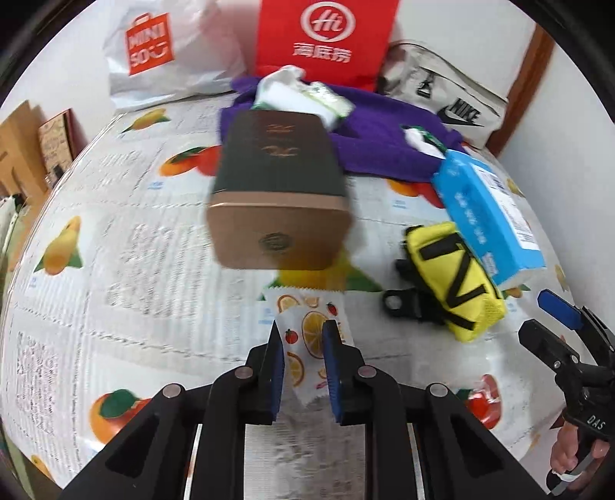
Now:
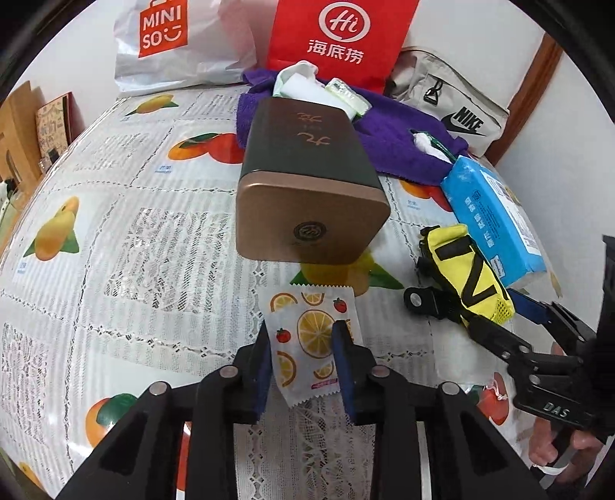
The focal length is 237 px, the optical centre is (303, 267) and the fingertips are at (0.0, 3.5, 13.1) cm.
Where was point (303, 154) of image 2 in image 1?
[268, 169]
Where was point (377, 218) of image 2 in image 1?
[341, 226]
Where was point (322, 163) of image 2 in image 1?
[286, 176]
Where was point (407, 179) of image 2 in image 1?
[394, 177]
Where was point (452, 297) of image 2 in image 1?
[435, 298]
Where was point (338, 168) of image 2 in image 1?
[303, 179]
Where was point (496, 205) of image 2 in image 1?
[487, 200]
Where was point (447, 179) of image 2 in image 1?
[437, 174]
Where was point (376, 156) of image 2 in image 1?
[358, 158]
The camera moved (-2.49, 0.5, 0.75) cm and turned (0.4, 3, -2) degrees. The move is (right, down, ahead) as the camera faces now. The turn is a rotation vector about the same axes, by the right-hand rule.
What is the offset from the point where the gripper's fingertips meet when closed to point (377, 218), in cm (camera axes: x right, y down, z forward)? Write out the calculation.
Match in image 1: (341, 226)
Lens distortion: small
Without the rotation = (341, 226) rotated by (-0.4, -3, 2) degrees = (330, 229)
Parallax in x = 330 - 377 = -47 px
Pixels from centre = 330 - 303 = 27 px
Depth = (focal length * move right - pixels from centre * move ahead) / parallax = (237 * (-2.49) - 27 * 0.75) / (-47) = (-590.13 - 20.25) / (-47) = -610.38 / (-47) = 13.0 cm
Right of the camera: about 4.3 cm
Down from the camera: about -2.8 cm
Offset = (right, down, depth) - fingertips = (4.3, -2.8, 13.0) - (0.0, 3.5, 13.1) = (4.3, -6.3, -0.1) cm
Between the fingers? no
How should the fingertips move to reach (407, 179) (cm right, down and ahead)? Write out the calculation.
Match in image 1: (394, 177)
Lens distortion: too large to triangulate
Depth by eye: about 23.7 cm
Right of the camera: about 11.8 cm
Down from the camera: about -10.0 cm
Offset = (right, down, depth) - fingertips = (11.8, -10.0, 23.7) - (0.0, 3.5, 13.1) = (11.8, -13.5, 10.6) cm
Between the fingers? no
